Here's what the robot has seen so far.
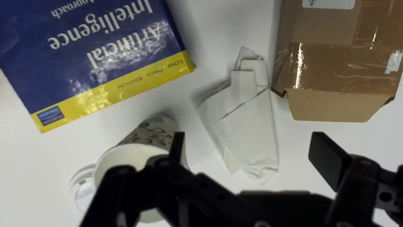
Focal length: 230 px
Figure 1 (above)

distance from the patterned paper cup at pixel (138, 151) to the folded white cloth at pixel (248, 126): 16.9 cm
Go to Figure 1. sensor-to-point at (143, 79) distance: 24.9 cm
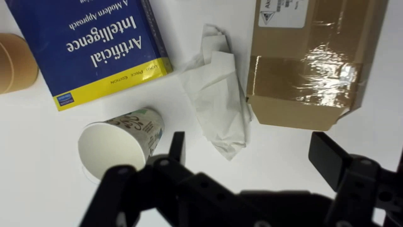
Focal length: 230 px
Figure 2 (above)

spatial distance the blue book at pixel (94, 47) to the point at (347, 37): 31.2 cm
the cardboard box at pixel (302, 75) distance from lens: 27.9 cm
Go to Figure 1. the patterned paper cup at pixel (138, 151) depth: 20.1 cm
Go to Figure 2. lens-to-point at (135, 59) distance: 31.4 cm
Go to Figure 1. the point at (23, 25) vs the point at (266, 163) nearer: The point at (23, 25)
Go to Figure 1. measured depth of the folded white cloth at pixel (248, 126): 32.0 cm
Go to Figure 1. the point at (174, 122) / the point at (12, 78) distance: 17.8 cm
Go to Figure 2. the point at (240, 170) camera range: 38.8 cm
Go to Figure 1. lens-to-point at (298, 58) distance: 25.6 cm
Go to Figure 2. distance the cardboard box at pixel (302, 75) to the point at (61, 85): 33.5 cm
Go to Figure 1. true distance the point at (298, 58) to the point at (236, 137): 13.2 cm
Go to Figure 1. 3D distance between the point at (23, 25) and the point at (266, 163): 33.3 cm
